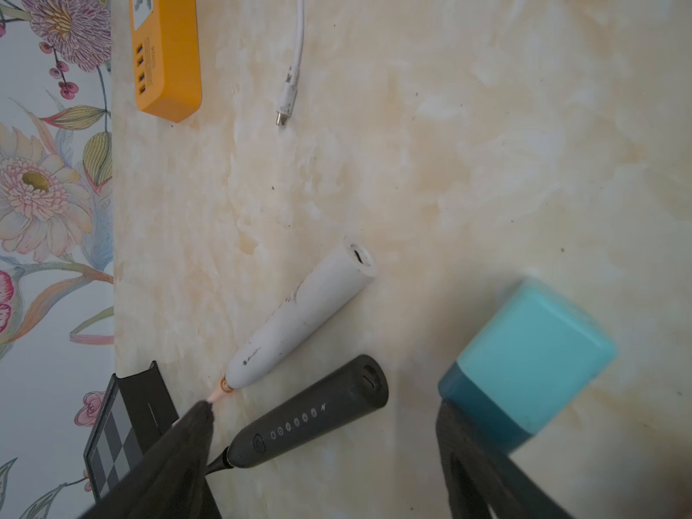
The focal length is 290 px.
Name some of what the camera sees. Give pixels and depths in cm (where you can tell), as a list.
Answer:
- matte black toothbrush (310, 413): 15.3 cm
- boxy teal charging adapter (531, 359)
- glossy orange power strip (167, 63): 20.7 cm

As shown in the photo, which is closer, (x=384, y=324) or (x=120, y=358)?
(x=384, y=324)

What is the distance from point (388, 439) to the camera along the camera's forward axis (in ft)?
0.505

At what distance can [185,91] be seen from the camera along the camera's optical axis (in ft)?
0.718

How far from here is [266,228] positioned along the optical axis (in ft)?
0.642

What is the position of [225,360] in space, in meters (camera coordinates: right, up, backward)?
(-0.096, -0.075, -0.228)

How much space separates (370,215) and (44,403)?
0.443 m

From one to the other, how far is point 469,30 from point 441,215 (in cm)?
7.3

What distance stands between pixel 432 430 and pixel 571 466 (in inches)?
1.99

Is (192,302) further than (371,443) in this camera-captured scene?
Yes

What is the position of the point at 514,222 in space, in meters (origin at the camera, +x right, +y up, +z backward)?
(0.066, 0.014, -0.121)

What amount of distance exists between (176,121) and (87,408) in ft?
1.198

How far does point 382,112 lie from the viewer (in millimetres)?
147

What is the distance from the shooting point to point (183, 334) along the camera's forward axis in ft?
0.856

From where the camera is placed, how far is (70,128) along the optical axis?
0.321m

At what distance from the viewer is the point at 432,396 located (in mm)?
141

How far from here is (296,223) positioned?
0.594ft

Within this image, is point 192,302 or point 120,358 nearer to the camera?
point 192,302
